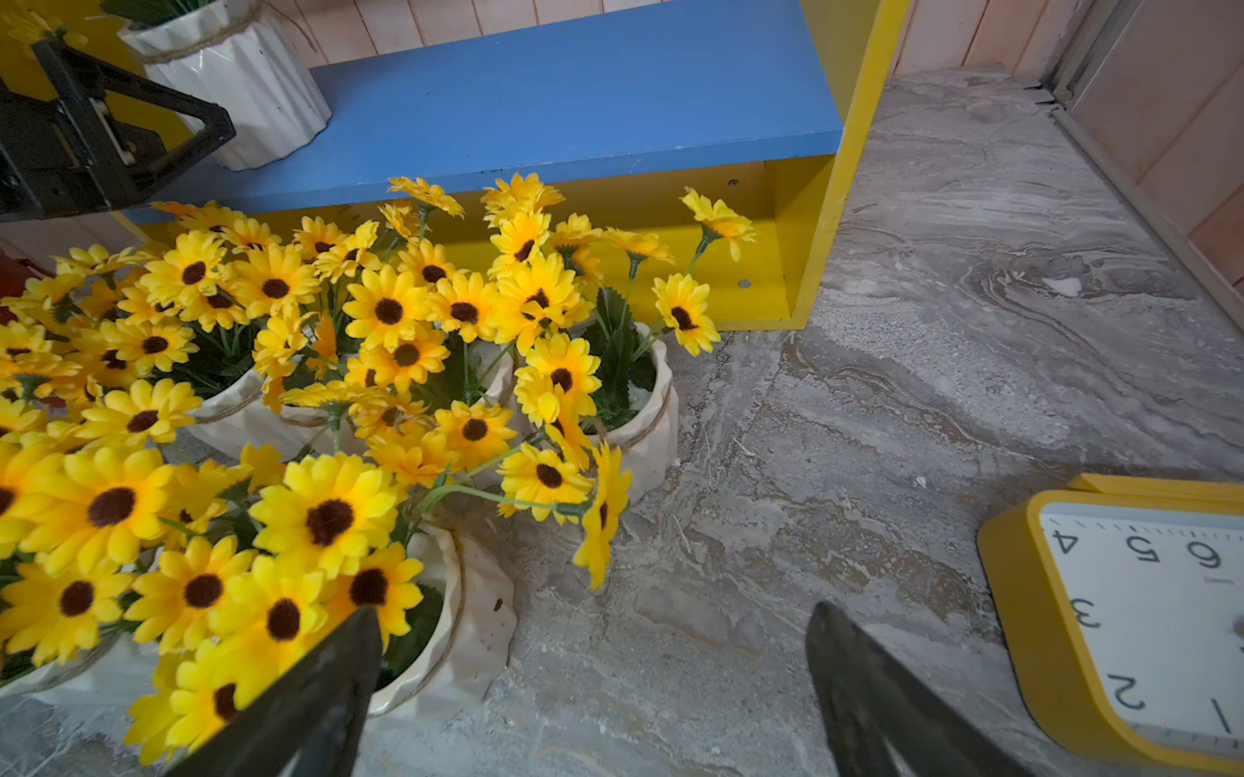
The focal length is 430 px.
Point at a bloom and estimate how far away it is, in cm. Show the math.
Position in the image: (680, 295)
Opposite edges: (677, 274), (695, 355)
Size in pixels = √((695 - 677)² + (355 - 274)²) = 83 px
Real size ≈ 3.8 cm
Depth = focal length · real size / size in pixels = 430 · 3.8 / 83 = 19.7 cm
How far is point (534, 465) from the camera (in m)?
0.163
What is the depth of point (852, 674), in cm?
7.9
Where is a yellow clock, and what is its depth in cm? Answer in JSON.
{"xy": [1112, 559], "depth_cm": 19.6}
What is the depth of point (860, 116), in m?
0.214
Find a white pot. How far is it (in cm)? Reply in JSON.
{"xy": [464, 656], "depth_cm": 20.1}
